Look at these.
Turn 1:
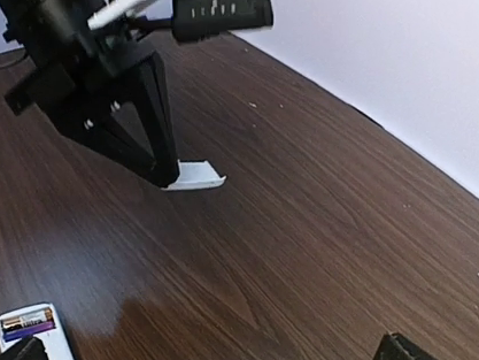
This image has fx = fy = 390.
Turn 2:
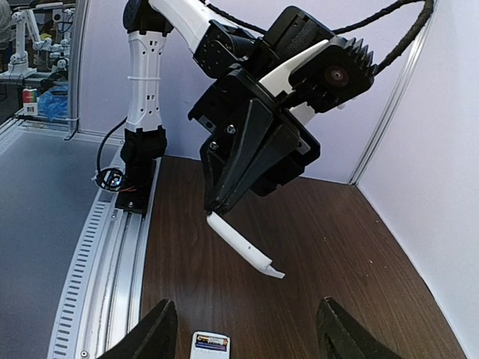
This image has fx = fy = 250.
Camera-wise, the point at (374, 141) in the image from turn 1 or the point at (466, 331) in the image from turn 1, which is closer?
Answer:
point at (466, 331) in the image from turn 1
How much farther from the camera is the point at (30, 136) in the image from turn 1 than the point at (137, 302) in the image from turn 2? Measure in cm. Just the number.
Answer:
11.1
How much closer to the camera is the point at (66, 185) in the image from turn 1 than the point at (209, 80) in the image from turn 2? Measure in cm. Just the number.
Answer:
27.2
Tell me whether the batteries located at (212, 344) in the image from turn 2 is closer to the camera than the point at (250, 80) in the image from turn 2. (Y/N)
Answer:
N.
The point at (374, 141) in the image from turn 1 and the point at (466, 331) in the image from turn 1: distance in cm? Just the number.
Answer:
33.4
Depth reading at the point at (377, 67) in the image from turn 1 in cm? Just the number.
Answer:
65.9
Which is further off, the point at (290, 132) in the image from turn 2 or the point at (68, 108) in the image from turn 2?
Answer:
point at (68, 108) in the image from turn 2
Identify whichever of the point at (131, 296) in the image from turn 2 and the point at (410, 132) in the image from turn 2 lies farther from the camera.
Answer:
point at (410, 132) in the image from turn 2
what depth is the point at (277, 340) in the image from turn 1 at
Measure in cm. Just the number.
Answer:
32.6
